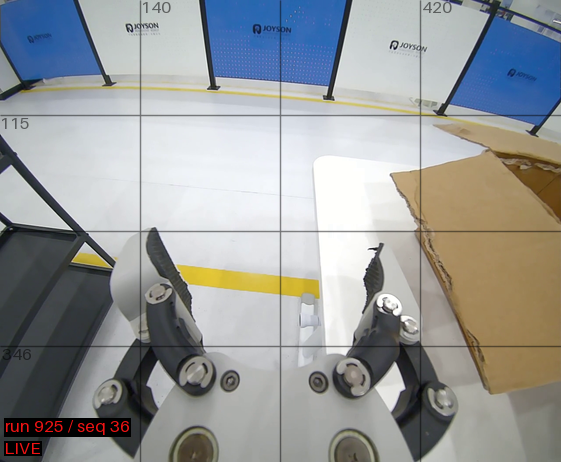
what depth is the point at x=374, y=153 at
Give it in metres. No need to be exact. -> 1.8 metres
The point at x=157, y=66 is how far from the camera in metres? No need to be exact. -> 2.3 metres
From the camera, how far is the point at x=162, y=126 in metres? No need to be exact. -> 1.8 metres
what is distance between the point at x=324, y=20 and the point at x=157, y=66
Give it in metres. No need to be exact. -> 1.9 metres
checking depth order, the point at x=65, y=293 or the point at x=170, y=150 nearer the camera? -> The point at x=65, y=293
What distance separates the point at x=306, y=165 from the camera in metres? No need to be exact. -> 1.6 metres
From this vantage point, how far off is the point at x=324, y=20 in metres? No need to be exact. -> 1.9 metres
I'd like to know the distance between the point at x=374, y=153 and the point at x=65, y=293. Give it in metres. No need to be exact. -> 2.2 metres
